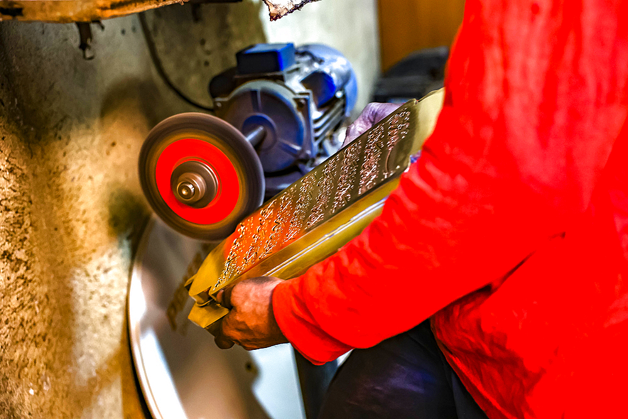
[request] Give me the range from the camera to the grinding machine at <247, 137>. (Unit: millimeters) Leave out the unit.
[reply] 859
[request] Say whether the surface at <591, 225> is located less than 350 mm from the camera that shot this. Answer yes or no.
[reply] No
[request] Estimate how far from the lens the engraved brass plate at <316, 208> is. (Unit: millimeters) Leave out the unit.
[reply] 731
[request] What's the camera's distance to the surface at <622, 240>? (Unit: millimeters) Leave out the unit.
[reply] 532
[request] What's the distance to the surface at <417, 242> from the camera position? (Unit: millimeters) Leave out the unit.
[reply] 549
